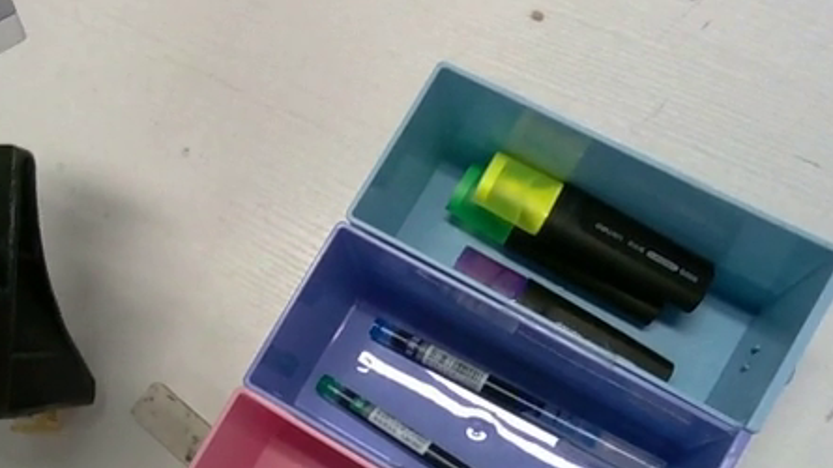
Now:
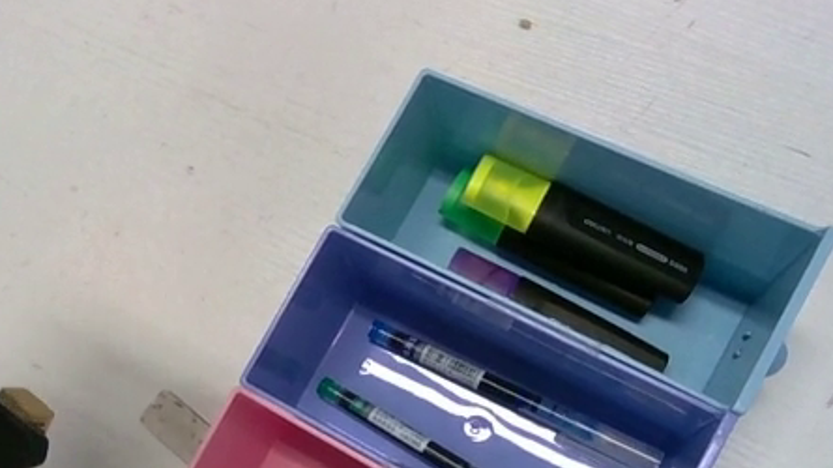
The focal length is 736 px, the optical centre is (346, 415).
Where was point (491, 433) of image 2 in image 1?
[493, 436]
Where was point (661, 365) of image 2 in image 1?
[666, 375]
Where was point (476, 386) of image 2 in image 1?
[479, 389]
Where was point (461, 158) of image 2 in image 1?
[471, 153]
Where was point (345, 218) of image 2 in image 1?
[355, 214]
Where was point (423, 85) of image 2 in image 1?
[440, 78]
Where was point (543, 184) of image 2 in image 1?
[556, 185]
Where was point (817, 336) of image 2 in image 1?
[819, 348]
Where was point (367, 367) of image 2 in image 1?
[367, 364]
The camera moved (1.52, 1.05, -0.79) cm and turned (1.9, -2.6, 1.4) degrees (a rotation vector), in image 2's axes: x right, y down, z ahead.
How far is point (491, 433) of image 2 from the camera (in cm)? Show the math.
Match in image 1: (493, 436)
Lens distortion: small
Without the rotation = (493, 436) rotated by (-1.9, 2.6, -1.4) degrees = (529, 457)
Disparity in x = 529 − 491 = 38 px
Pixels from centre = 529 − 346 = 183 px
Depth = (focal length × move right − pixels from centre × move ahead) ÷ disparity = (736 × 1.52 − 183 × (-0.79)) ÷ 38 = (1118.72 − (-144.57)) ÷ 38 = 1263.29 ÷ 38 = 33.2 cm
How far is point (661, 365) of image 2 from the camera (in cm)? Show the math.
Match in image 1: (666, 375)
Lens distortion: small
Without the rotation = (666, 375) rotated by (-1.9, 2.6, -1.4) degrees = (705, 390)
Disparity in x = 705 − 661 = 44 px
Pixels from centre = 705 − 346 = 359 px
Depth = (focal length × move right − pixels from centre × move ahead) ÷ disparity = (736 × 1.52 − 359 × (-0.79)) ÷ 44 = (1118.72 − (-283.61)) ÷ 44 = 1402.33 ÷ 44 = 31.9 cm
